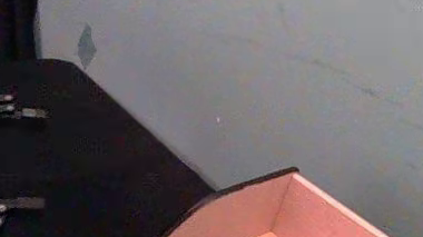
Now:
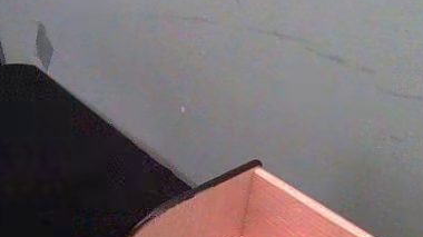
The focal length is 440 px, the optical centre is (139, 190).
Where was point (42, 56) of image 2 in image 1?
[83, 55]
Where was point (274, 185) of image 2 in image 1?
[309, 189]
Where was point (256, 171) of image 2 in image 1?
[294, 176]
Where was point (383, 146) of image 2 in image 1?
[400, 169]
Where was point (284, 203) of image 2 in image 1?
[315, 204]
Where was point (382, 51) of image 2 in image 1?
[409, 89]
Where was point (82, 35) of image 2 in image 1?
[128, 41]
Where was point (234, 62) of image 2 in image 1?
[274, 83]
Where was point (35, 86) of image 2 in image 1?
[73, 82]
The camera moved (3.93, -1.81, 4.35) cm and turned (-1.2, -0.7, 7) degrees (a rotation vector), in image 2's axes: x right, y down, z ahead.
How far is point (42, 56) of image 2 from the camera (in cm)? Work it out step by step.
Match in image 1: (83, 55)
Lens distortion: small
Without the rotation = (83, 55) rotated by (1.2, 0.7, -7) degrees = (71, 53)
Disparity in x = 71 - 42 = 29 px
Pixels from centre = 71 - 139 = -68 px
Depth = (focal length * move right - pixels from centre * move ahead) / disparity = (440 * 3.93 - (-68) * 4.35) / 29 = (1729.2 - (-295.8)) / 29 = 2025 / 29 = 69.8 cm
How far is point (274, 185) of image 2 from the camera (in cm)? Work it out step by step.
Match in image 1: (309, 189)
Lens distortion: small
Without the rotation = (309, 189) rotated by (1.2, 0.7, -7) degrees = (313, 159)
Disparity in x = 313 - 274 = 39 px
Pixels from centre = 313 - 139 = 174 px
Depth = (focal length * move right - pixels from centre * move ahead) / disparity = (440 * 3.93 - 174 * 4.35) / 39 = (1729.2 - 756.9) / 39 = 972.3 / 39 = 24.9 cm
